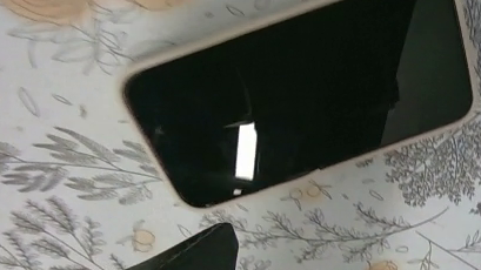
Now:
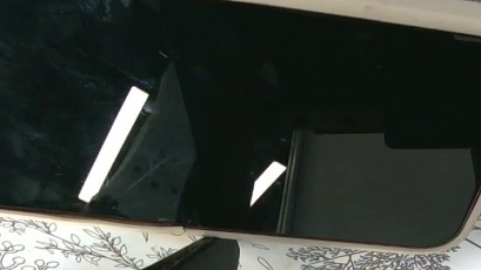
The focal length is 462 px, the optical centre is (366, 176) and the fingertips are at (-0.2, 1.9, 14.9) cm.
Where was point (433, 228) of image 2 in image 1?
[457, 103]
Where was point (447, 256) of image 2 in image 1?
out of view
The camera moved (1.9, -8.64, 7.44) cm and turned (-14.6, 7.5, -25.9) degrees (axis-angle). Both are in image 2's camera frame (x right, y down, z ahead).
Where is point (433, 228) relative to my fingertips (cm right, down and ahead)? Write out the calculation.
Match in image 1: (457, 103)
Lens distortion: small
With the camera's turn undone = (457, 103) rotated by (14.6, -7.5, 25.9) degrees = (451, 19)
Disparity in y = 19 - 228 = -209 px
Pixels from centre = 19 - 176 = -157 px
Depth = (focal length * move down - pixels from centre * move ahead) / disparity = (462 * (-8.64) - (-157) * 7.44) / (-209) = (-3991.68 - (-1168.08)) / (-209) = -2823.6 / (-209) = 13.5 cm
Right of the camera = (x - centre x) * depth / focal length = (433 - 366) * 13.5 / 462 = 2.0 cm
Down from the camera = (y - centre y) * depth / focal length = (228 - 176) * 13.5 / 462 = 1.5 cm
Offset = (right, down, depth) - fingertips = (2.0, 1.5, 13.5) - (-0.2, 1.9, 14.9) = (2.2, -0.4, -1.4) cm
Between the fingers? maybe
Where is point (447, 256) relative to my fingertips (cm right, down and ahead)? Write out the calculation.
Match in image 1: out of view, so can't triangulate
Estimated depth ~ 16.0 cm
Right of the camera = (x - centre x) * depth / focal length = (447 - 366) * 16.0 / 462 = 2.8 cm
Down from the camera = (y - centre y) * depth / focal length = (256 - 176) * 16.0 / 462 = 2.8 cm
Offset = (right, down, depth) - fingertips = (2.8, 2.8, 16.0) - (-0.2, 1.9, 14.9) = (3.0, 0.9, 1.1) cm
Between the fingers? maybe
